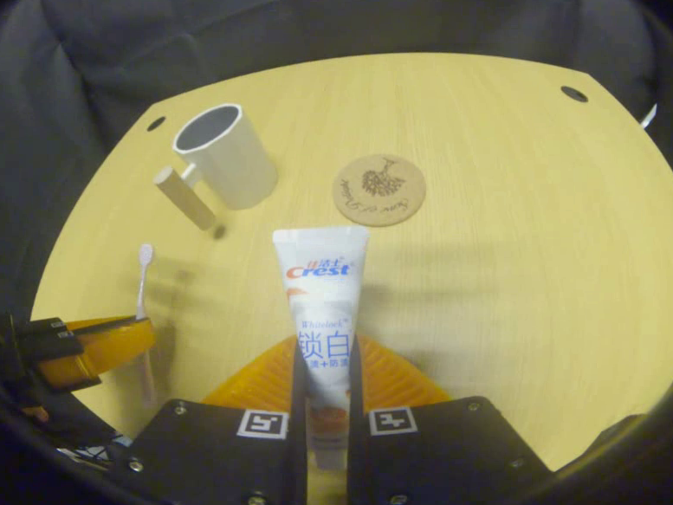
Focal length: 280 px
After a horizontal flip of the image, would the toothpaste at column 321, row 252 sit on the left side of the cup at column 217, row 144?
yes
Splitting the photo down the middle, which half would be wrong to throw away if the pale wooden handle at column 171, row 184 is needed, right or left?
left
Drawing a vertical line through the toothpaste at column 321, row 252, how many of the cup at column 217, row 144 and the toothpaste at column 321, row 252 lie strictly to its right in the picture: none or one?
none
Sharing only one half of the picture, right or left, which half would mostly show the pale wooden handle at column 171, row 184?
left
